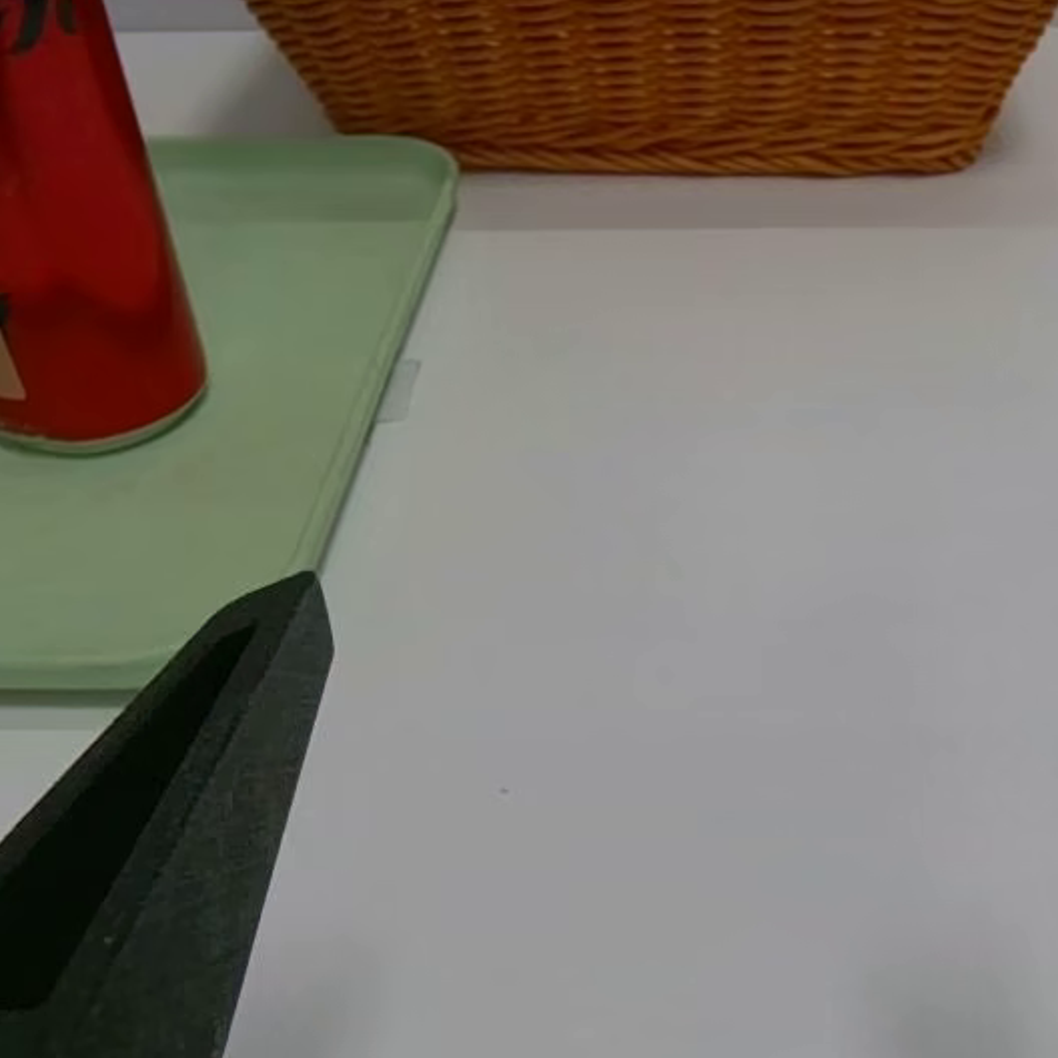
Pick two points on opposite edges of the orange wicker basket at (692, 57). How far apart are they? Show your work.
Physical span ≈ 23.8 cm
Edges: (287, 57), (1026, 57)
Span in pixels = 1026 − 287 = 739 px
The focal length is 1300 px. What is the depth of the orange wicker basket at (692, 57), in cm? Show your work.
Distance from the camera = focal length × physical span ÷ span in pixels = 1300 × 23.8 ÷ 739 = 41.9 cm
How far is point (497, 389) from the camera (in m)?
0.350
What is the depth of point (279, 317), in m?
0.376
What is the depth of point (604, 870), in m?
0.232
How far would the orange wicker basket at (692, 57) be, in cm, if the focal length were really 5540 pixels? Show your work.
Distance from the camera = focal length × physical span ÷ span in pixels = 5540 × 23.8 ÷ 739 = 178.4 cm
